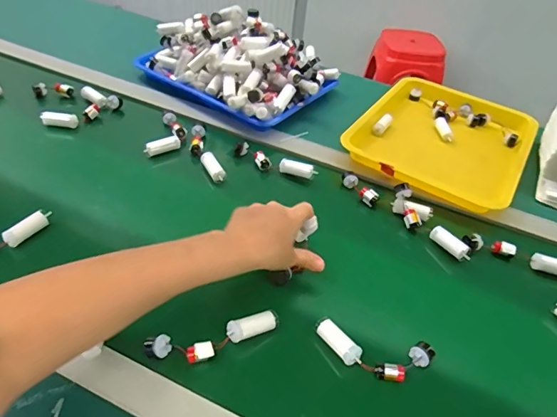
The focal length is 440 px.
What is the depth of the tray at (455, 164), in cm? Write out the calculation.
Edge pixels: (341, 134), (513, 199)
Real span ≈ 32.3 cm
Apparent span = sqrt((513 - 341)^2 + (199 - 134)^2) = 184 px
Distance = focal length * real span / apparent span = 440 * 32.3 / 184 = 77.2 cm
